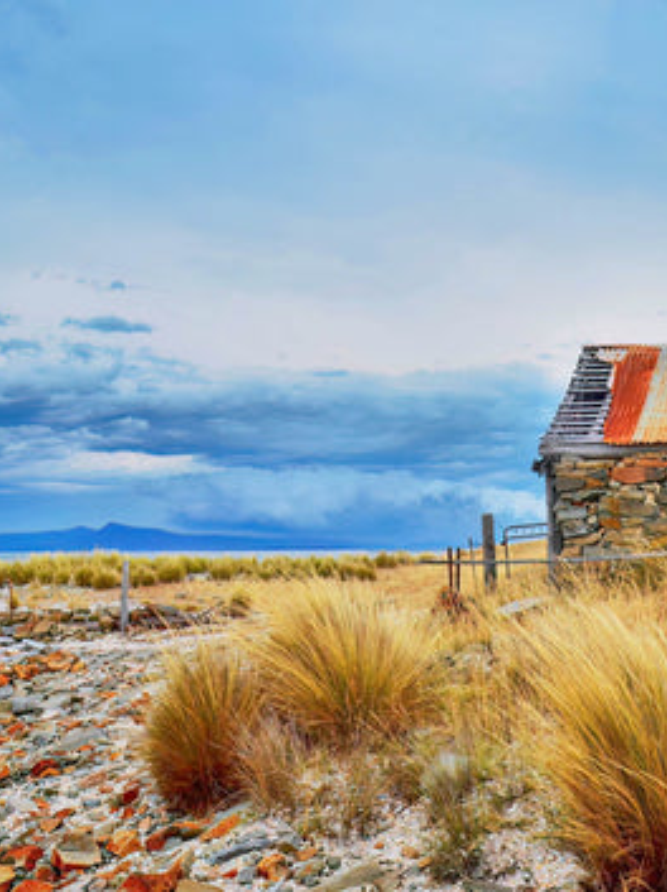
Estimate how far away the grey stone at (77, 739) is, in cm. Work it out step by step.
Edges: (56, 749), (102, 729)
Real span ≈ 38.4 cm
Span in pixels = √((102 - 56)² + (749 - 729)²) = 50 px
Focal length ≈ 770 px
Depth = focal length · real span / span in pixels = 770 · 38.4 / 50 = 591.4 cm
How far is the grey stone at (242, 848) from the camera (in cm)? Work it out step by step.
Edges: (208, 859), (274, 839)
Real span ≈ 32.9 cm
Span in pixels = √((274 - 208)² + (859 - 839)²) = 69 px
Depth = focal length · real span / span in pixels = 770 · 32.9 / 69 = 367.1 cm
